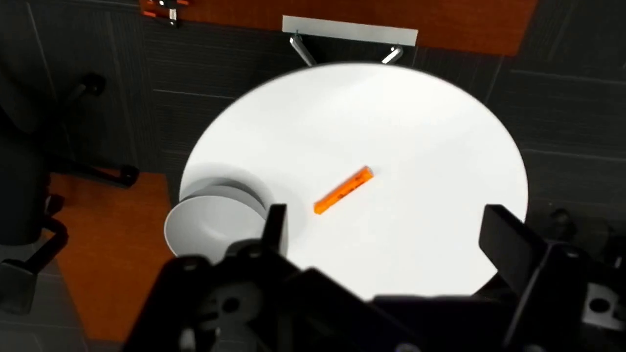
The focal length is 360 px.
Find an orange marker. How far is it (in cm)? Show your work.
Location: (364, 175)
Edge pixels: (314, 210), (371, 170)
Apparent size = sqrt((371 - 314)^2 + (210 - 170)^2) = 70 px
Real size ≈ 11.6 cm
Depth = focal length * real size / apparent size = 360 * 11.6 / 70 = 59.7 cm
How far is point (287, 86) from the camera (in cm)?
50.0
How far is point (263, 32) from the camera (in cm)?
116.1
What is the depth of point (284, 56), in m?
1.196
